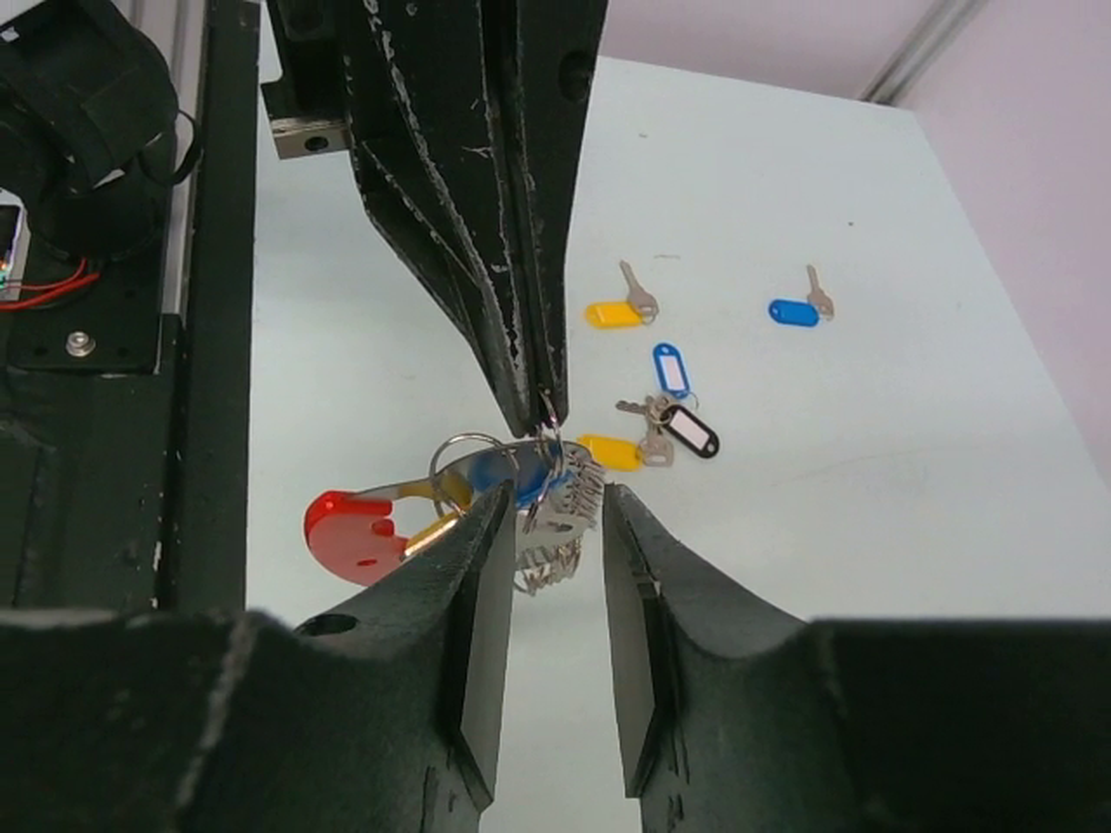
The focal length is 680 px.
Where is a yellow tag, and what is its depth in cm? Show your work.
Position in the image: (611, 313)
Edge pixels: (585, 314), (637, 314)
Apparent size = 637 - 585 = 52 px
True size ≈ 4.1 cm
Distance = focal length * true size / apparent size = 680 * 4.1 / 52 = 53.6 cm
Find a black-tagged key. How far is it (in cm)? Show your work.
Position in the image: (684, 426)
Edge pixels: (665, 410), (716, 452)
Apparent size = sqrt((716 - 665)^2 + (452 - 410)^2) = 66 px
True size ≈ 4.7 cm
Distance = focal length * true size / apparent size = 680 * 4.7 / 66 = 48.4 cm
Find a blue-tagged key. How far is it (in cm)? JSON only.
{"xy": [795, 313], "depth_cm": 56.7}
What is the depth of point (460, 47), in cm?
12.5
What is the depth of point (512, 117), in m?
0.14
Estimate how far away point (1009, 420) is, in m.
0.59
